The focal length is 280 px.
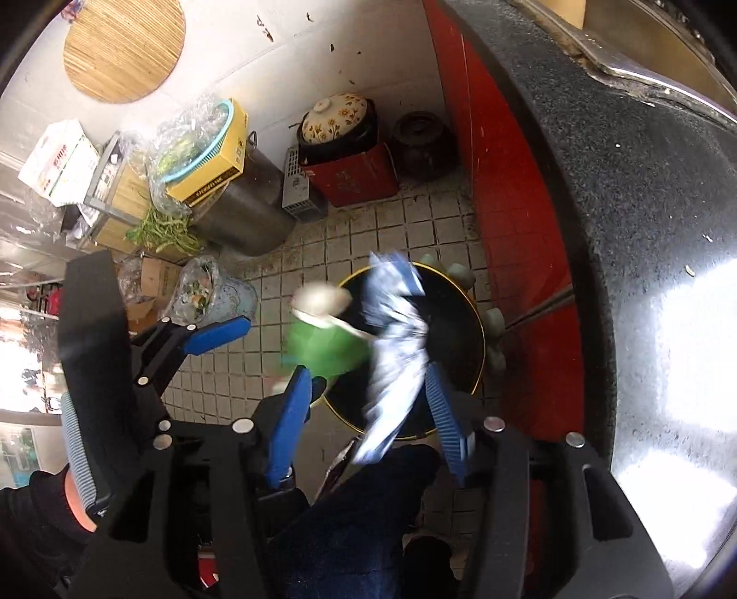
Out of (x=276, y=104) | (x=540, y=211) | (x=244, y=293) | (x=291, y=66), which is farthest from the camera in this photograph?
(x=244, y=293)

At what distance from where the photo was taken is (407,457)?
2.032 ft

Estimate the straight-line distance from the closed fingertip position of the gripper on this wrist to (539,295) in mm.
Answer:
241

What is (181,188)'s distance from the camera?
0.640m

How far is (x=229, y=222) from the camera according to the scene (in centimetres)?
85.2

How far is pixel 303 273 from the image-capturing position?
103.6 centimetres

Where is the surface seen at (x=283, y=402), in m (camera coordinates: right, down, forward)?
(-0.031, 0.036, 0.093)

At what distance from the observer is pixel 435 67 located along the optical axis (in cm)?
63.7

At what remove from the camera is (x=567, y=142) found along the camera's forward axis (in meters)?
0.092

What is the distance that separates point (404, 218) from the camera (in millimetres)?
951

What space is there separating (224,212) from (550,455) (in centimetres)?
96.3

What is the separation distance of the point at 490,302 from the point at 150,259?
142.9cm

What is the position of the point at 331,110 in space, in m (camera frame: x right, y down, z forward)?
(-0.113, -0.563, 0.692)

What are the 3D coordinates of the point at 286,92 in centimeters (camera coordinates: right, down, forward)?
(-27.2, -68.0, 70.8)

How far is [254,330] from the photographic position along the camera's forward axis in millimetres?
1065

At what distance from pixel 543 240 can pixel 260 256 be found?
1091 millimetres

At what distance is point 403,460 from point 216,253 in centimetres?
108.4

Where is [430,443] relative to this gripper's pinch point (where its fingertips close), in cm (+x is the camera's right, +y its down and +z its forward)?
(17.8, 38.4, 62.4)

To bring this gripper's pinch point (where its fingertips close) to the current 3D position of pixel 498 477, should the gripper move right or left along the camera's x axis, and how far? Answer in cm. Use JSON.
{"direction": "right", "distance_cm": 3.1}

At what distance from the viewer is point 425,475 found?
0.604 meters

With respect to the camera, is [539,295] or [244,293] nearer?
[539,295]

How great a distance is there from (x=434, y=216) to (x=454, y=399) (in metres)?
0.904

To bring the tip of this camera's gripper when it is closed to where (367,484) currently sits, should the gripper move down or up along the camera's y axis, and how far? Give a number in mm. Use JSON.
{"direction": "down", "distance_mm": 286}

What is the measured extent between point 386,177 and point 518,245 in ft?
2.085

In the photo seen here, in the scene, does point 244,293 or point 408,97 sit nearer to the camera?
point 408,97

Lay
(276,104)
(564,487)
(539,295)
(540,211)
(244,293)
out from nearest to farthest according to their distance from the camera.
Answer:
(564,487), (540,211), (539,295), (276,104), (244,293)

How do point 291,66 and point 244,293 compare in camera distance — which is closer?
point 291,66
